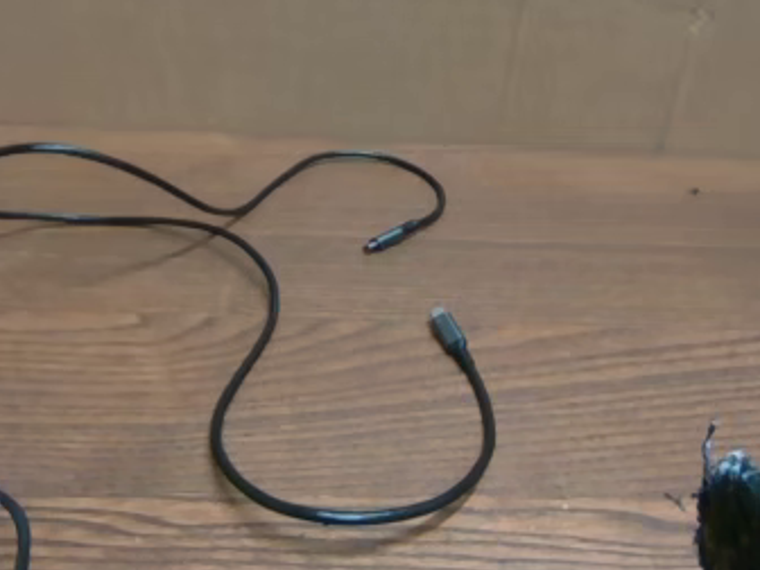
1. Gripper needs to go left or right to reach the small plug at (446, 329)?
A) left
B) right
B
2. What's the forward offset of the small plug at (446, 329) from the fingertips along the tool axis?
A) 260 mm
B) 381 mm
A
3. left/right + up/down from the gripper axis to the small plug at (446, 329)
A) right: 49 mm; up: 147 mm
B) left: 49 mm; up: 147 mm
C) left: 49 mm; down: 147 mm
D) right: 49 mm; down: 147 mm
D
